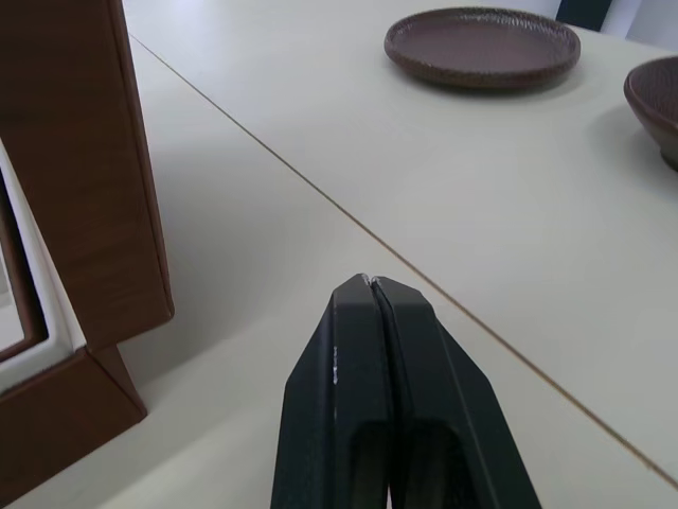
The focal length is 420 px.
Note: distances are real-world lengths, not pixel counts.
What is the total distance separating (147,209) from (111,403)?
0.278ft

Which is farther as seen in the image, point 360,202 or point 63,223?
point 360,202

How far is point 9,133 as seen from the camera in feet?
0.276

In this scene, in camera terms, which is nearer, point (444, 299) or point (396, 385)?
point (396, 385)

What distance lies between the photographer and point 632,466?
0.511 feet

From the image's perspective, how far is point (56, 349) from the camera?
126 mm

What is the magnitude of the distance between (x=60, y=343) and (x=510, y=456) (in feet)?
0.422

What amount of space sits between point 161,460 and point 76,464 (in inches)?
1.28

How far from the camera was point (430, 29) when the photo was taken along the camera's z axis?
43.6cm

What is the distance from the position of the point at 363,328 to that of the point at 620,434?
157 millimetres

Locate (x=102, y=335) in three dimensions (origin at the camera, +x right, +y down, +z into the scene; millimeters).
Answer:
(-76, 27, 131)

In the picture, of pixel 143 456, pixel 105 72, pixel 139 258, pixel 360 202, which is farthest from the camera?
pixel 360 202

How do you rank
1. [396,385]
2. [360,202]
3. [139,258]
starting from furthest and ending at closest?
[360,202]
[139,258]
[396,385]

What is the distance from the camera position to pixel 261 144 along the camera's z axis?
0.308 meters

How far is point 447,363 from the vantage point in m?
0.065

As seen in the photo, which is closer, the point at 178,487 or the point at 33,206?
the point at 33,206

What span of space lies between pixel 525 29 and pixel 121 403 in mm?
491

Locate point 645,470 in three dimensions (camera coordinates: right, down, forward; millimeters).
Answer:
(117, 83, 155)

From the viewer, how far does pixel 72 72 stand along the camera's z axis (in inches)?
3.32

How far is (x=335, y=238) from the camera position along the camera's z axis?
24.4cm

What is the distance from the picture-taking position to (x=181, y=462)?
164mm

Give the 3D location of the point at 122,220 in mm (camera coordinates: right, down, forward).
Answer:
(-59, -9, 112)

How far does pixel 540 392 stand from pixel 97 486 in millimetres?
184
